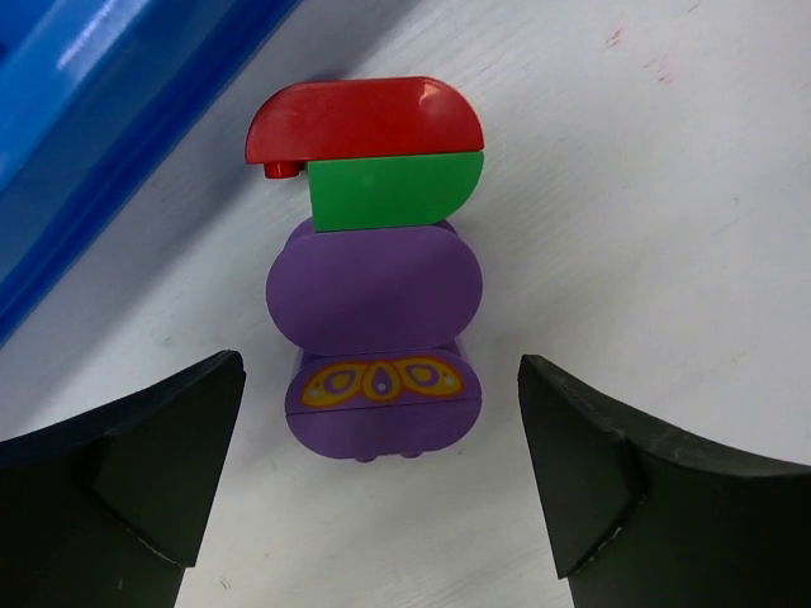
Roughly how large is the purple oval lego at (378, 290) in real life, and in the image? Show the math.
True size ~ 6.2 cm
Opposite edges: (268, 296), (481, 285)
Size in pixels = sqrt((481 - 268)**2 + (296 - 285)**2) = 213 px
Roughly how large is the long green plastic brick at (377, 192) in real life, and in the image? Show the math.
True size ~ 4.4 cm
Opposite edges: (311, 197), (474, 186)
Size in pixels = sqrt((474 - 311)**2 + (197 - 186)**2) = 163 px
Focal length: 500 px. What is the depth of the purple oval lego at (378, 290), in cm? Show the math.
Depth = focal length * true size / size in pixels = 500 * 6.2 / 213 = 14.6 cm
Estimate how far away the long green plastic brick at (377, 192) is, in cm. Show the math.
Depth = focal length * true size / size in pixels = 500 * 4.4 / 163 = 13.5 cm
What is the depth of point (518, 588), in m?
0.237
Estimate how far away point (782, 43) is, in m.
0.156
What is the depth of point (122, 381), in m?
0.185
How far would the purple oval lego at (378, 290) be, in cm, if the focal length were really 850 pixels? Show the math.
Depth = focal length * true size / size in pixels = 850 * 6.2 / 213 = 24.7 cm
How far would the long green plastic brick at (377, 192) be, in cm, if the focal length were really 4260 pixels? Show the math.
Depth = focal length * true size / size in pixels = 4260 * 4.4 / 163 = 115.0 cm
